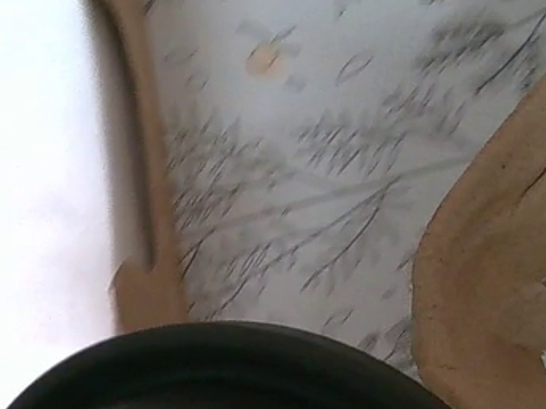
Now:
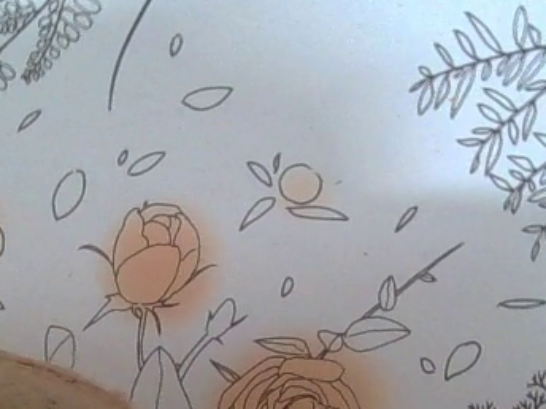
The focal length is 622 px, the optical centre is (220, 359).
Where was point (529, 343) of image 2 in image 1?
out of view
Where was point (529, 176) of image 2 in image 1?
out of view
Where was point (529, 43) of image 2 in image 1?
out of view
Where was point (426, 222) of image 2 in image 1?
out of view
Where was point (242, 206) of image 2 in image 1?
out of view
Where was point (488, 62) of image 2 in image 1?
out of view
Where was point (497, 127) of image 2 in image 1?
out of view
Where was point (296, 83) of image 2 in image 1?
out of view
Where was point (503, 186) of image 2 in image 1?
out of view
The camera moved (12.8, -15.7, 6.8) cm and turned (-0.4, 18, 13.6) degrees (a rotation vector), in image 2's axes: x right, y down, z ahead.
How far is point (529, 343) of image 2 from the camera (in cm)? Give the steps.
In image 1: out of view, so can't triangulate
Depth by eye ≈ 11.5 cm
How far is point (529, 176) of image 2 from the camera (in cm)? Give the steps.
In image 1: out of view, so can't triangulate
Depth by eye ≈ 11.4 cm
